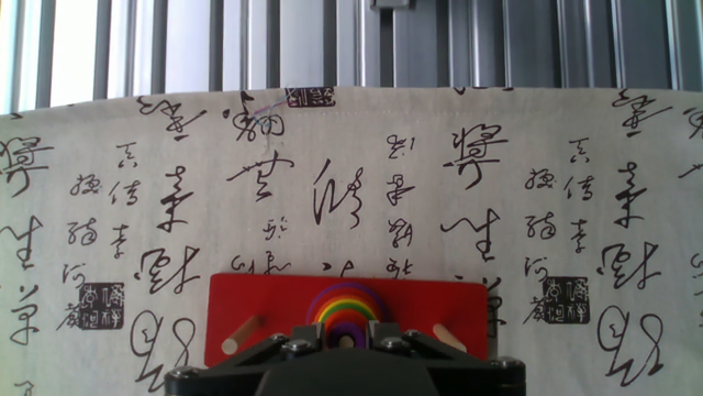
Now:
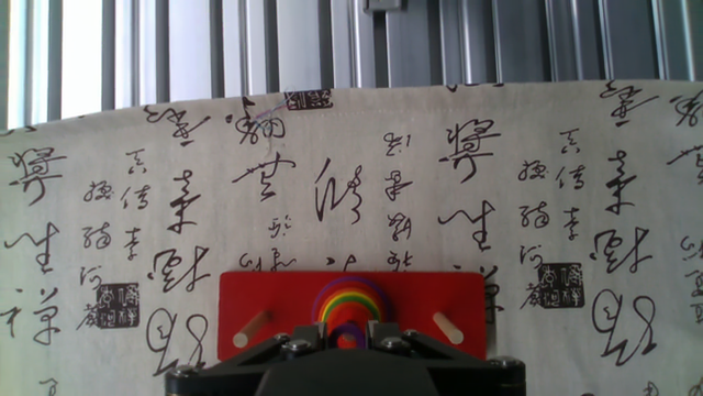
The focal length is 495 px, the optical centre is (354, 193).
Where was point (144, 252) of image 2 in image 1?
[131, 250]
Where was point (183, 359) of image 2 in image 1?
[169, 364]
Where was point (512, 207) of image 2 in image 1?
[518, 216]
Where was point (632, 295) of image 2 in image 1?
[639, 312]
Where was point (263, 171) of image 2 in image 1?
[259, 169]
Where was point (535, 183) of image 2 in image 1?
[542, 192]
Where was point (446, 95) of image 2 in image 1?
[453, 97]
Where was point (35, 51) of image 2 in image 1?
[26, 36]
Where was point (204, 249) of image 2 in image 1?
[195, 249]
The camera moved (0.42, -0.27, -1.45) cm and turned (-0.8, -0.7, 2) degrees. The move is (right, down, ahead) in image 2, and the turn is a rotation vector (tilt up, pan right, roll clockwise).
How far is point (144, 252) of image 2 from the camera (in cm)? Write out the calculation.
Same point in image 1: (131, 250)
Lens distortion: small
With the camera's turn undone = (131, 250) rotated by (0.8, 0.7, -2) degrees = (141, 250)
Parallax in x = 141 − 144 = -3 px, too small to triangulate
Depth ≈ 34.7 cm
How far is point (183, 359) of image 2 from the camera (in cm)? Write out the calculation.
Same point in image 1: (169, 364)
Lens distortion: small
With the camera's turn undone = (169, 364) rotated by (0.8, 0.7, -2) degrees = (183, 362)
Parallax in y = 362 − 359 = 3 px, too small to triangulate
Depth ≈ 34.0 cm
